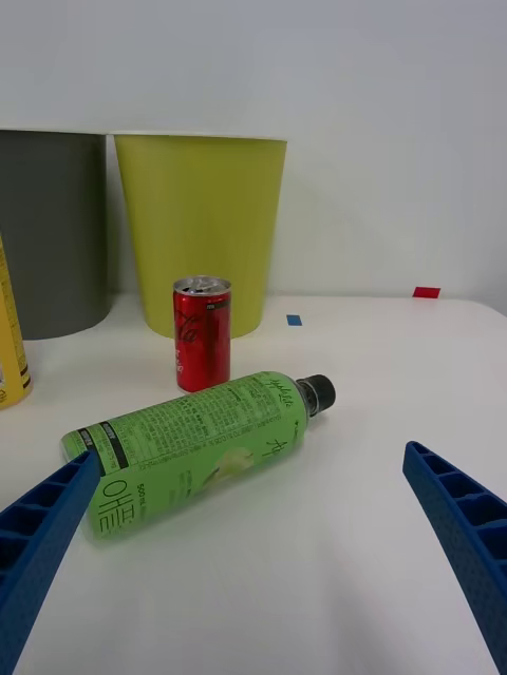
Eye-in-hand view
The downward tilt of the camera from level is 25 deg.
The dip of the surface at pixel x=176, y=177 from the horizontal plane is 78 deg.
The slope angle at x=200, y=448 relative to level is 55 deg.
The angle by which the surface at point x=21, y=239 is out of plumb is 3 deg.
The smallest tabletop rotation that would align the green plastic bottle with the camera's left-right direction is 34 deg.
